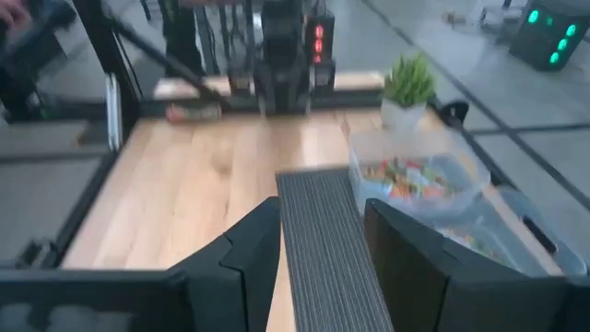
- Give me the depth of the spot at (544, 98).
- It's 235.4cm away.
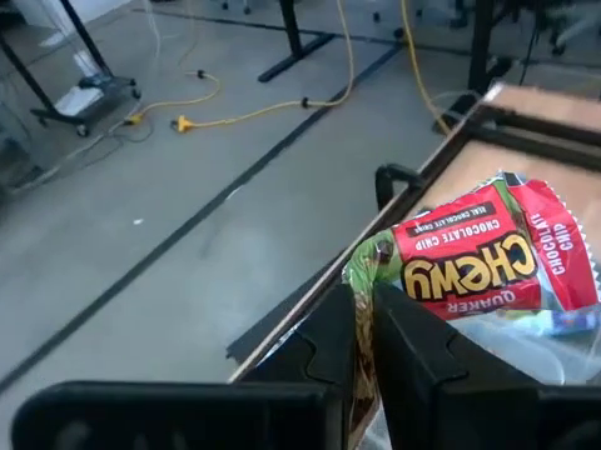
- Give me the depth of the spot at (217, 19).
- It's 396.5cm away.
